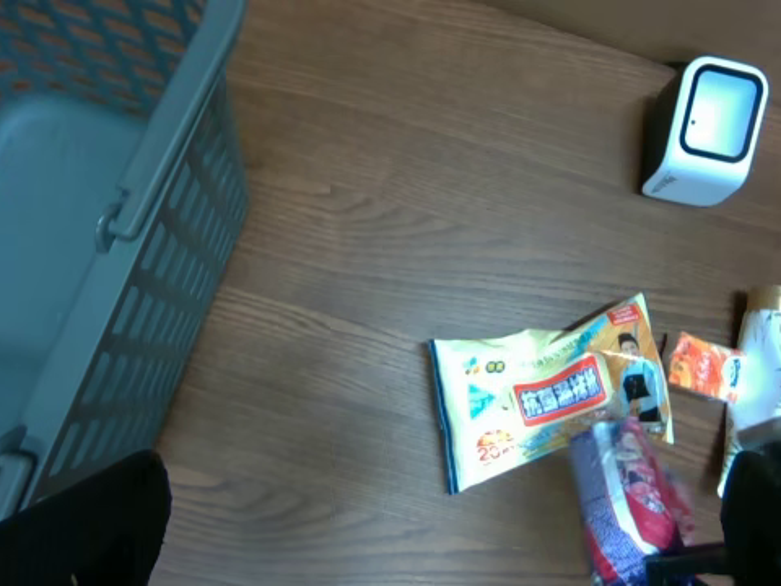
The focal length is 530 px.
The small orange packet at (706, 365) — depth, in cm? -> around 51.3 cm
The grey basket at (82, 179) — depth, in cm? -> around 46.2 cm
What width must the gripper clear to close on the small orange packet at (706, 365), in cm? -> around 4.8 cm
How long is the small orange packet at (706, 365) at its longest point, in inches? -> around 2.9 in
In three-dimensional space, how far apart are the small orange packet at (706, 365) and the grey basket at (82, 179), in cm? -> around 60.3 cm
